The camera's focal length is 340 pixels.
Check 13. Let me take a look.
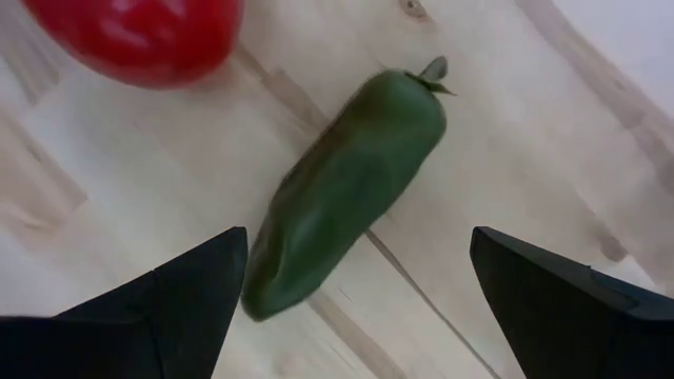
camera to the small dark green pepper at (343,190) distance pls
Approximately 12.5 centimetres.

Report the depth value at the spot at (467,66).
Approximately 15.4 centimetres.

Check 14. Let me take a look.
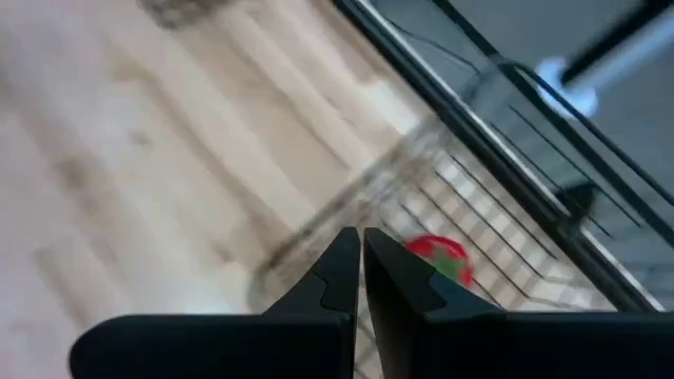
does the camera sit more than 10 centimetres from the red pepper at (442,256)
Yes.

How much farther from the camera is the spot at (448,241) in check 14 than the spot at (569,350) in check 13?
22.6 centimetres.

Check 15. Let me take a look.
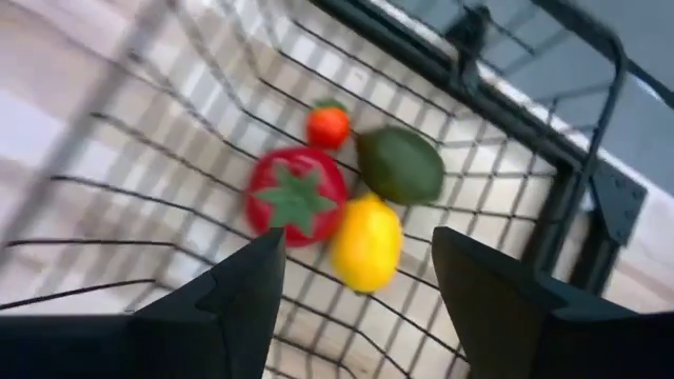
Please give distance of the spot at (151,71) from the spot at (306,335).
Approximately 23.3 centimetres.

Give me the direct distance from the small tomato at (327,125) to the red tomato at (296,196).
Approximately 7.0 centimetres.

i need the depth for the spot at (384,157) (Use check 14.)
Approximately 37.3 centimetres.

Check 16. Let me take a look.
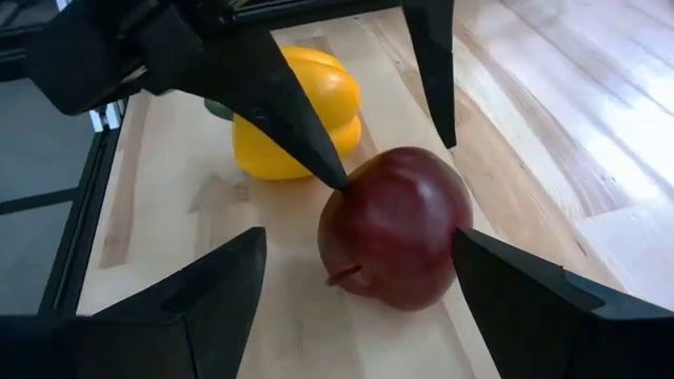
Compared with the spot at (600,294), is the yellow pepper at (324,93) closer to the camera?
No.

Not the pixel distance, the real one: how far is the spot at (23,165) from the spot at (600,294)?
Approximately 34.5 centimetres.

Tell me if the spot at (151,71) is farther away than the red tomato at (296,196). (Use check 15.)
Yes.

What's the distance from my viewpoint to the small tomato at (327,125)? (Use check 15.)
Approximately 24.9 centimetres.

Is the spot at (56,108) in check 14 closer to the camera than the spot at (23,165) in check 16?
No.

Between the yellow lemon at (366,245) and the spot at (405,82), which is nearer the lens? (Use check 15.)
The yellow lemon at (366,245).

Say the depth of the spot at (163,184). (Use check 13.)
Approximately 16.3 centimetres.

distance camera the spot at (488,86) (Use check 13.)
Approximately 15.4 centimetres.

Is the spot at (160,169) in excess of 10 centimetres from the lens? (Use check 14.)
Yes.

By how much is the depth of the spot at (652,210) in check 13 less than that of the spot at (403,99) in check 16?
11.0 centimetres.

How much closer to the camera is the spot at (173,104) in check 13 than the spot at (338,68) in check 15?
12.8 centimetres.

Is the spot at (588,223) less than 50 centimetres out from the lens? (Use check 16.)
Yes.

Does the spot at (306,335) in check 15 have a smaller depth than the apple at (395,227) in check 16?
No.

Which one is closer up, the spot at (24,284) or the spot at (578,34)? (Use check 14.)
The spot at (24,284).

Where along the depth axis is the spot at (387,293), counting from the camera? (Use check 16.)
Approximately 14.2 centimetres.

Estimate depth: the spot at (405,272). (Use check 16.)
Approximately 13.3 centimetres.

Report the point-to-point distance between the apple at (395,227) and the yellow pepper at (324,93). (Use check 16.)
Approximately 8.9 centimetres.

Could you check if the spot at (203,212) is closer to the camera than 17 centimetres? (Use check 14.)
No.

